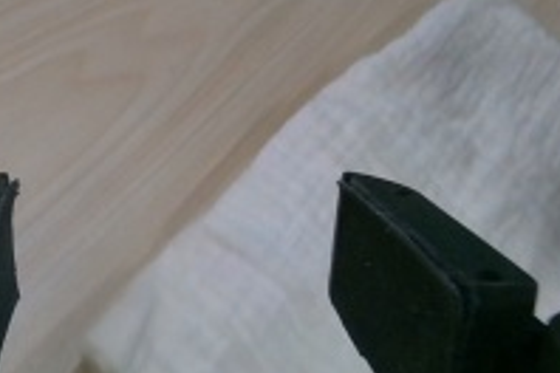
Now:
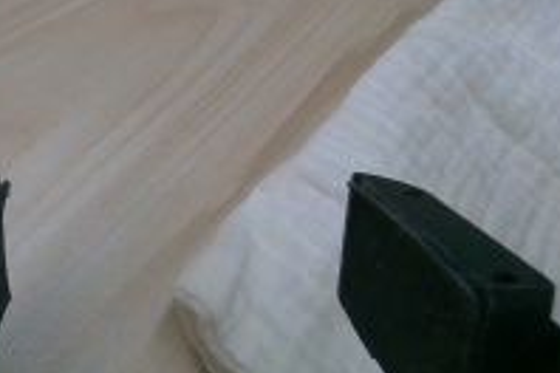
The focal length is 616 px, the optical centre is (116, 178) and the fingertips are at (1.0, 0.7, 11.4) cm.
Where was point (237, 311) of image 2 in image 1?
[137, 362]
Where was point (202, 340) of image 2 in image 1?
out of view
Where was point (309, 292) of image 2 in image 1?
[208, 341]
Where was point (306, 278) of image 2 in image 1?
[206, 329]
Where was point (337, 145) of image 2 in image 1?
[242, 205]
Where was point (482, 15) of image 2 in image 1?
[387, 78]
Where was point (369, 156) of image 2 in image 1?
[270, 215]
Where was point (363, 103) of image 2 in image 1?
[269, 164]
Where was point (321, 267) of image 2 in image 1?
[219, 318]
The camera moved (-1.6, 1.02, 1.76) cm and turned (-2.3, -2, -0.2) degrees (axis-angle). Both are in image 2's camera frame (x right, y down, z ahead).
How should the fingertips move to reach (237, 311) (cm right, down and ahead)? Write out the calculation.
Same point in image 1: (137, 362)
Lens distortion: small
With the camera's turn undone = (137, 362) rotated by (2.3, 2, 0.2) degrees = (158, 336)
Disparity in x = 158 - 237 = -79 px
Pixels from centre = 158 - 116 = 42 px
Depth = (focal length * move right - pixels from centre * move ahead) / disparity = (616 * (-1.6) - 42 * 1.76) / (-79) = (-985.6 - 73.92) / (-79) = -1059.52 / (-79) = 13.4 cm
Right of the camera = (x - centre x) * depth / focal length = (237 - 116) * 13.4 / 616 = 2.6 cm
Down from the camera = (y - centre y) * depth / focal length = (311 - 178) * 13.4 / 616 = 2.9 cm
From the fingertips = (right, down, depth) - fingertips = (2.6, 2.9, 13.4) - (1.0, 0.7, 11.4) = (1.6, 2.2, 2.0) cm
Between the fingers? no
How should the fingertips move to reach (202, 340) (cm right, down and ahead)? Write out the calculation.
Same point in image 1: out of view, so can't triangulate
Estimated depth ~ 13.5 cm
Right of the camera = (x - centre x) * depth / focal length = (202 - 116) * 13.5 / 616 = 1.9 cm
Down from the camera = (y - centre y) * depth / focal length = (340 - 178) * 13.5 / 616 = 3.6 cm
From the fingertips = (right, down, depth) - fingertips = (1.9, 3.6, 13.5) - (1.0, 0.7, 11.4) = (0.9, 2.9, 2.1) cm
Between the fingers? no
